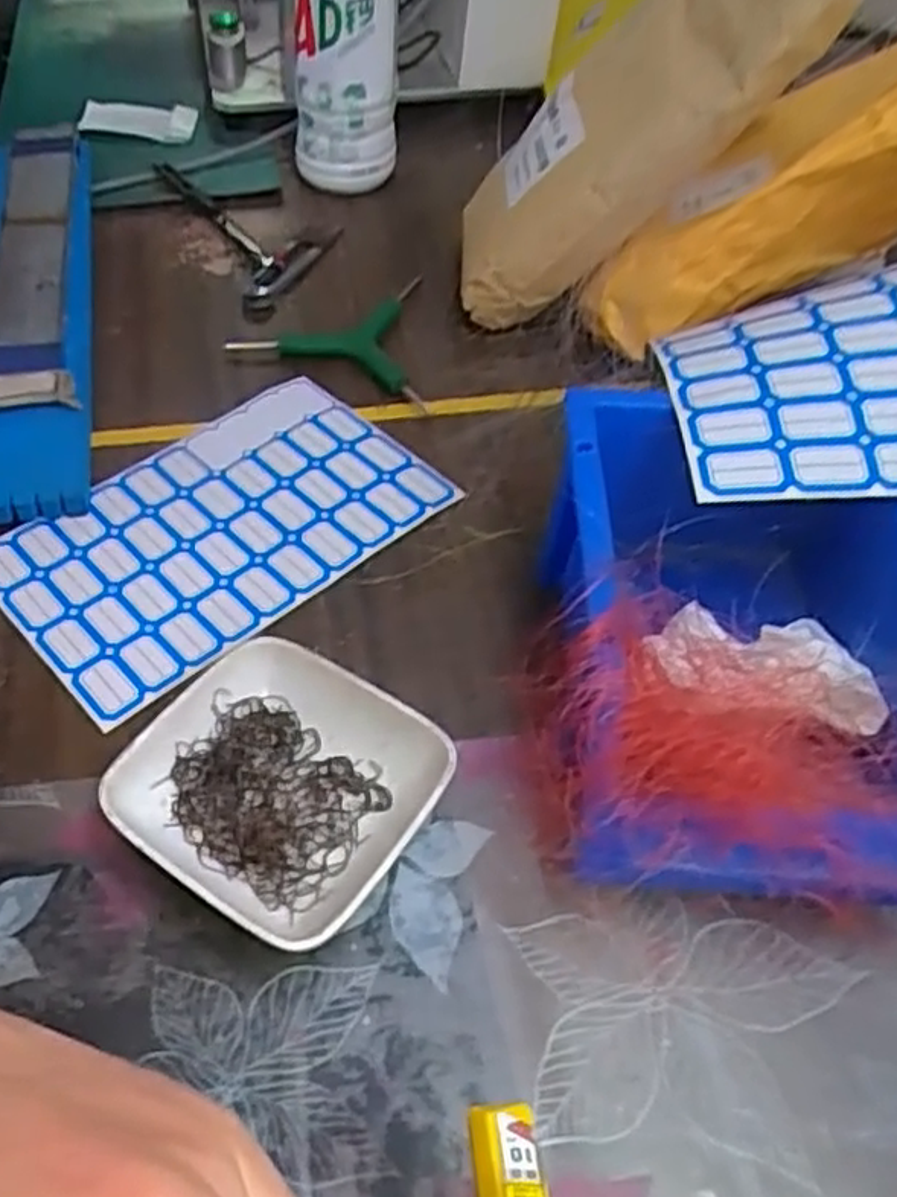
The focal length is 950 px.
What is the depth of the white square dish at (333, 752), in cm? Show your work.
Opposite edges: (171, 702), (392, 867)
Physical size across the line of sight ~ 9.8 cm
Size in the image = sqrt((392 - 171)**2 + (867 - 702)**2) = 276 px
Distance from the camera = focal length * physical size / size in the image = 950 * 9.8 / 276 = 33.7 cm
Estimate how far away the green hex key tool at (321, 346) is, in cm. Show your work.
Opposite edges: (223, 349), (424, 408)
Physical size across the line of sight ~ 11.8 cm
Size in the image = sqrt((424 - 223)**2 + (408 - 349)**2) = 209 px
Distance from the camera = focal length * physical size / size in the image = 950 * 11.8 / 209 = 53.6 cm
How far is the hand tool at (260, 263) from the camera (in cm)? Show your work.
Opposite edges: (154, 166), (338, 239)
Physical size across the line of sight ~ 12.5 cm
Size in the image = sqrt((338 - 154)**2 + (239 - 166)**2) = 198 px
Distance from the camera = focal length * physical size / size in the image = 950 * 12.5 / 198 = 60.0 cm
